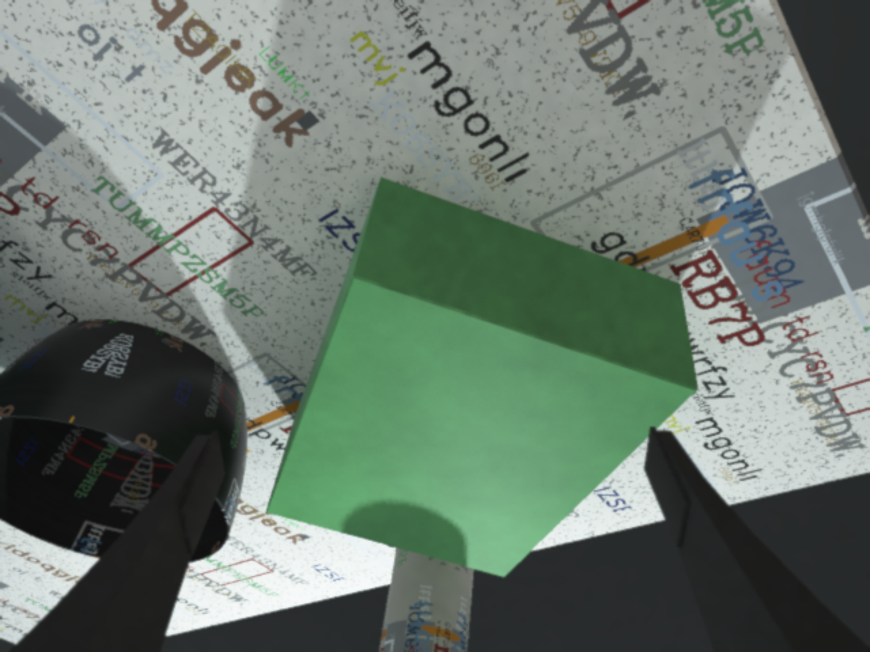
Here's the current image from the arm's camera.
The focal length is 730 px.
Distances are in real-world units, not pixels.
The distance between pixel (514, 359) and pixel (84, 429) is 12.0 in.
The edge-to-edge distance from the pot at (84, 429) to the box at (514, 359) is 0.6 in.
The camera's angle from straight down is 47°.
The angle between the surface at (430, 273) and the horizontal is 90°.
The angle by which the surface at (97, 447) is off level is 71°.
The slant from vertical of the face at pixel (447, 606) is 0°.
